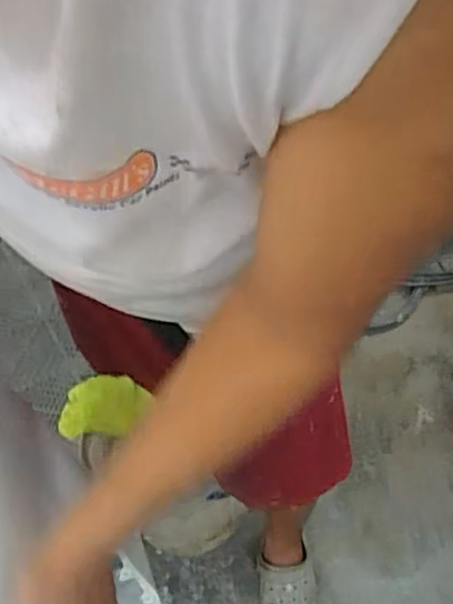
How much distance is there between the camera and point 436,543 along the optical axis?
122.8cm

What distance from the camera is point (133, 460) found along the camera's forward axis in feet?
1.507

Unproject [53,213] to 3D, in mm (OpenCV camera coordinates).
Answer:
(-88, -40, 381)

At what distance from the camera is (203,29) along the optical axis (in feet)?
0.784

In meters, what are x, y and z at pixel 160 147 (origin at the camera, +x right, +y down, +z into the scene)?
(-0.025, -0.061, 0.306)

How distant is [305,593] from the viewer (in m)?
1.160

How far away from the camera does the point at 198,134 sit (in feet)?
0.953

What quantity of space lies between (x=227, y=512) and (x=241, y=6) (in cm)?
111.5

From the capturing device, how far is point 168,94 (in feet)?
0.875

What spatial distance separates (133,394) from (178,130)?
0.995 m

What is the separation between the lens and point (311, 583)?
1.183 metres

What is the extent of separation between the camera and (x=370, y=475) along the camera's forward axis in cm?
137.0

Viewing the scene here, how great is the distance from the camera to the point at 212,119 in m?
0.276

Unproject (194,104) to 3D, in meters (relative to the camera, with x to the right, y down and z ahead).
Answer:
(-0.009, -0.069, 0.268)
